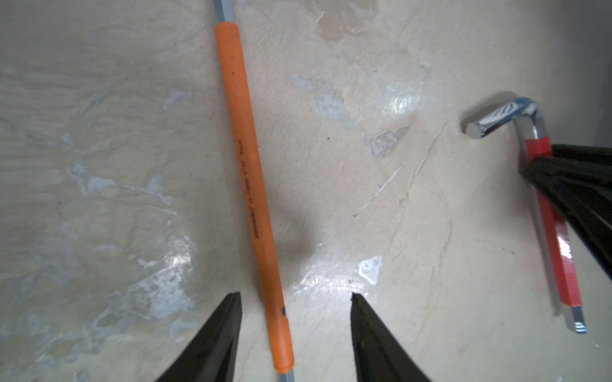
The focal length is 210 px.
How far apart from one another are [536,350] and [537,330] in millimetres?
17

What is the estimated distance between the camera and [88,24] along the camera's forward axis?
8.6 cm

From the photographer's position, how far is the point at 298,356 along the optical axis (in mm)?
124

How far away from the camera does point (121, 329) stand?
10.1cm

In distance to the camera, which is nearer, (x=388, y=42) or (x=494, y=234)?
(x=388, y=42)

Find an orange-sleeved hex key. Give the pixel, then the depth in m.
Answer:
(252,185), 0.097 m

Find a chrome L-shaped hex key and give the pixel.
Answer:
(559, 251)

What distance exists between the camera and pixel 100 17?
87 millimetres

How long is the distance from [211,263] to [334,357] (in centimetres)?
9.2

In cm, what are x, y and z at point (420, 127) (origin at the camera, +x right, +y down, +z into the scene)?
(7.4, -3.1, 12.6)

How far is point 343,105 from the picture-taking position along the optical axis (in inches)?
4.48

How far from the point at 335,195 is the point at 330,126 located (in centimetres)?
3.5

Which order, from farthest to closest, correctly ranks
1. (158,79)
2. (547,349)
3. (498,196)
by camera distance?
1. (547,349)
2. (498,196)
3. (158,79)

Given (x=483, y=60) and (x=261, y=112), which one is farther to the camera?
(x=483, y=60)

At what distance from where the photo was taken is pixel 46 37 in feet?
0.273

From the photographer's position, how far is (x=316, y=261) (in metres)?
0.120

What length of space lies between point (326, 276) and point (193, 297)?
0.070 m

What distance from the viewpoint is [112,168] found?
3.67 inches

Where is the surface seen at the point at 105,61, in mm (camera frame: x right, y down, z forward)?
(-78, -48, 88)
